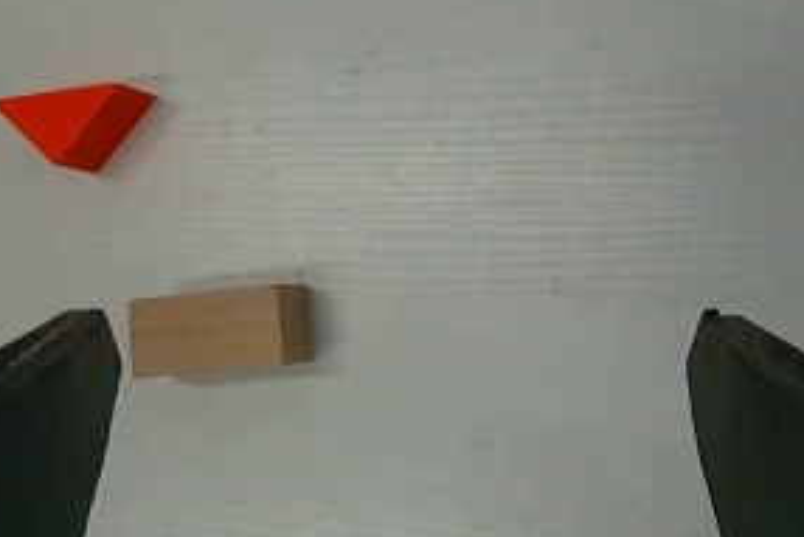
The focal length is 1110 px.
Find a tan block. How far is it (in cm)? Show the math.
Position in the image: (220, 327)
Endpoints: (217, 287), (226, 377)
Span in the image = sqrt((226 - 217)^2 + (377 - 287)^2) = 90 px
True span: about 2.7 cm
Depth = focal length * true span / span in the image = 1110 * 2.7 / 90 = 33.3 cm
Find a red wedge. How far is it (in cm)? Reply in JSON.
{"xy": [77, 119], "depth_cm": 34.9}
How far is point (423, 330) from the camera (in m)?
0.34
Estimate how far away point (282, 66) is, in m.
0.36
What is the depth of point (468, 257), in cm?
33.5
